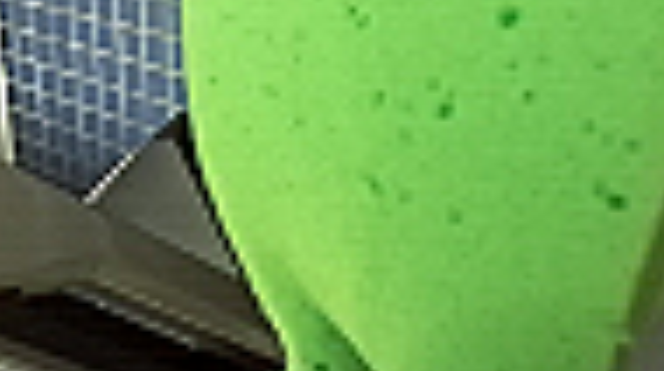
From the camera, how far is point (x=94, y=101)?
1038 mm
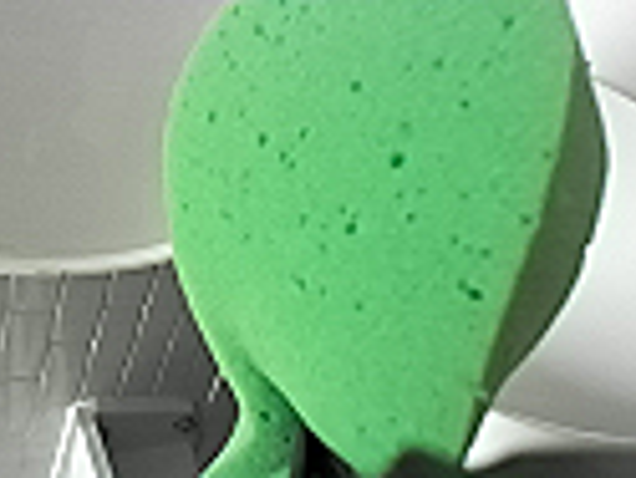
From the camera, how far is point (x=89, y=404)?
874 mm
